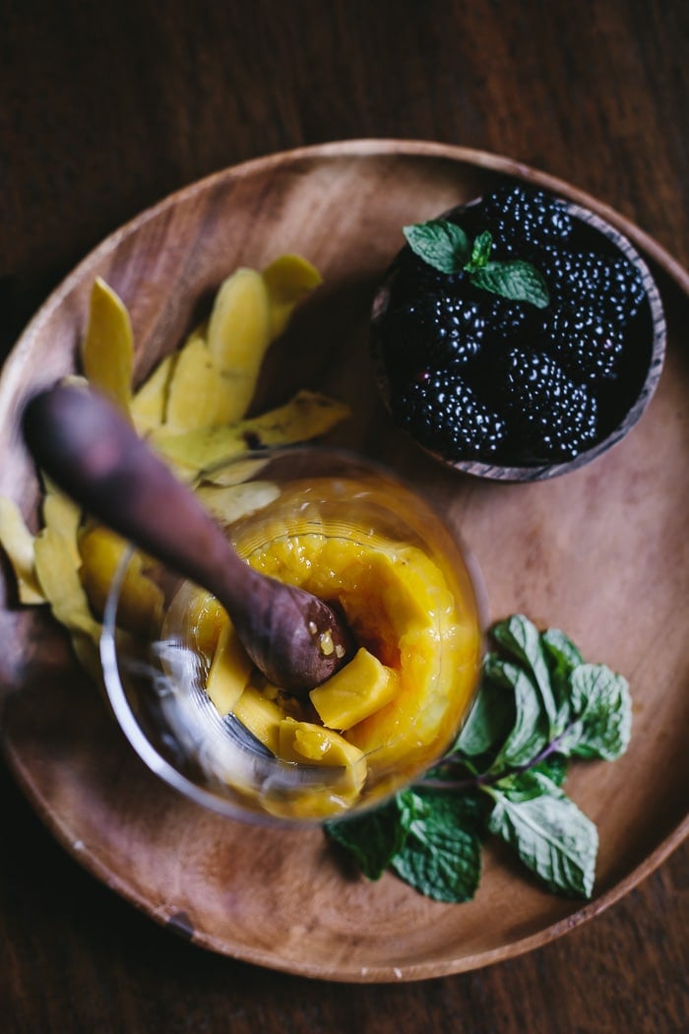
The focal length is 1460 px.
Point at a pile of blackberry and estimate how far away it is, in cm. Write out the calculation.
Position in the image: (510, 344)
Endpoints: (425, 447), (597, 231)
Size in pixels = √((597 - 425)² + (447 - 231)²) = 276 px
Physical size ≈ 6.9 cm
Distance = focal length × physical size / size in pixels = 1460 × 6.9 / 276 = 36.5 cm
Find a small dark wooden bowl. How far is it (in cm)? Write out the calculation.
Position in the image: (629, 374)
Endpoints: (418, 445), (662, 306)
Size in pixels = √((662 - 418)² + (445 - 306)²) = 281 px
Physical size ≈ 7.2 cm
Distance = focal length × physical size / size in pixels = 1460 × 7.2 / 281 = 37.4 cm
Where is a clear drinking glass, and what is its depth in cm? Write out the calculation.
Position in the image: (380, 608)
Endpoints: (163, 779), (433, 512)
Size in pixels = √((433 - 163)² + (779 - 512)²) = 380 px
Physical size ≈ 9.2 cm
Distance = focal length × physical size / size in pixels = 1460 × 9.2 / 380 = 35.3 cm
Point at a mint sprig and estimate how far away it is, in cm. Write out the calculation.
Position in the image: (505, 773)
Endpoints: (412, 885), (598, 666)
Size in pixels = √((598 - 412)² + (885 - 666)²) = 287 px
Physical size ≈ 7.7 cm
Distance = focal length × physical size / size in pixels = 1460 × 7.7 / 287 = 39.2 cm
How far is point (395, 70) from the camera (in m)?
0.432
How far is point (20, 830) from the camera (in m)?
0.409
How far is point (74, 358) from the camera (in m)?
0.395
